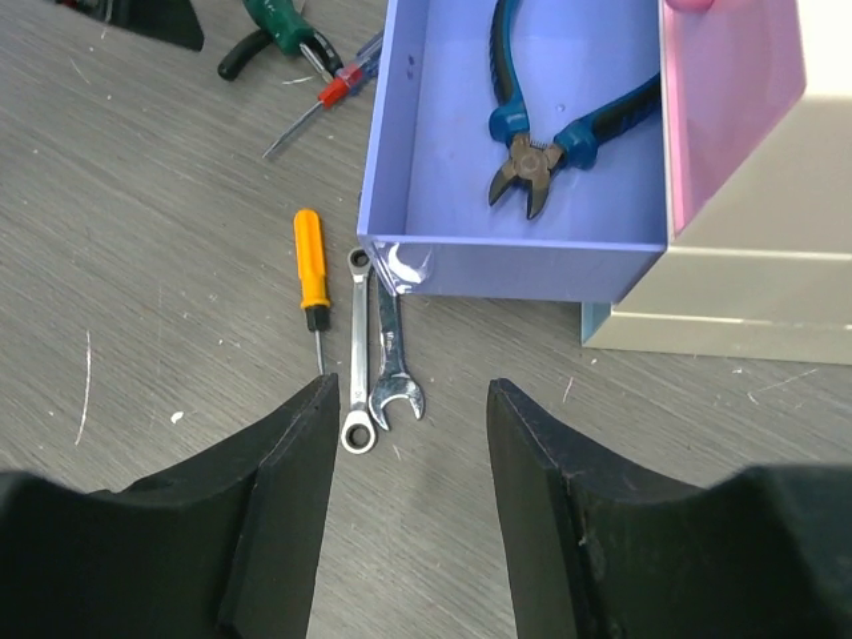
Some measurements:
1. Imagine the robot picked up the pink drawer at (726, 120) and placed it at the orange-handled screwdriver at (309, 260). Would it have moved the object closer to the camera or farther from the camera?
Options: closer | farther
farther
2. The blue-handled pliers at (578, 144) fixed: must the gripper move left to align with it?
Options: Yes | No
No
3. For a robot that picked up the orange-handled screwdriver at (309, 260), which way would it carry it to reach the pink drawer at (726, 120), left or right in the frame?
Options: left | right
right
4. The pink drawer at (726, 120) is fixed in place. Closer to the camera or farther from it: which way does the blue-handled pliers at (578, 144) have to go to reach it?
Options: closer | farther
closer
